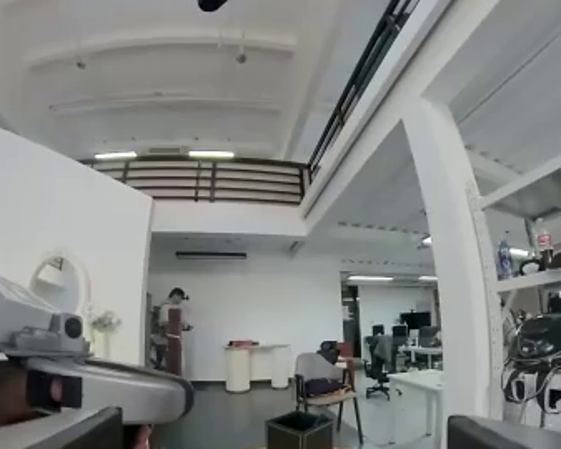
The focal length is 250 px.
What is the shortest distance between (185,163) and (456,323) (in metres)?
4.110

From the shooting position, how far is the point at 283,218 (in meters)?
3.848

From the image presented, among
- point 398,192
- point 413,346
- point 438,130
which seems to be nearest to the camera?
point 438,130

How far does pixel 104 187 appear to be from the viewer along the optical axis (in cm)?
192.7

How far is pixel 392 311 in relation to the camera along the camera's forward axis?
5512 millimetres

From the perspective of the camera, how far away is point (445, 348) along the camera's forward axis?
107.5 cm

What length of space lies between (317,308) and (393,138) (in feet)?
11.463

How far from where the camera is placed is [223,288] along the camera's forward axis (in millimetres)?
4374

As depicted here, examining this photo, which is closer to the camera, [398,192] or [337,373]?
[337,373]

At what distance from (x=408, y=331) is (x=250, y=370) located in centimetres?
388.0

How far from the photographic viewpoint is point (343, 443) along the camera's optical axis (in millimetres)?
1621

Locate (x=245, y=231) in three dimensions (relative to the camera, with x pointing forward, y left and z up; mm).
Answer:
(3641, 502, -99)

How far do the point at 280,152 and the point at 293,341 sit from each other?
4.526 metres

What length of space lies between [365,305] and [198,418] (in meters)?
4.391

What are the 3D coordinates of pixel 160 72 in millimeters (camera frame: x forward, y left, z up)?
(5152, 2543, 3490)

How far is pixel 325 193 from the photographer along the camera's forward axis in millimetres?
3111

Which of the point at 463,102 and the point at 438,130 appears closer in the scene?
the point at 438,130

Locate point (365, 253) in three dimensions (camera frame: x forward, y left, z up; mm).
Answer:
(5209, -1804, -568)

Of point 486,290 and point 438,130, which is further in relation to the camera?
point 438,130

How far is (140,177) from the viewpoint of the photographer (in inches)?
150.25

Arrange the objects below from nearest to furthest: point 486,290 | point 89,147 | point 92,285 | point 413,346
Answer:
point 486,290 < point 92,285 < point 413,346 < point 89,147

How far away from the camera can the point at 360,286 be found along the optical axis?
563.0 cm

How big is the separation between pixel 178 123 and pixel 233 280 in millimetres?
4609
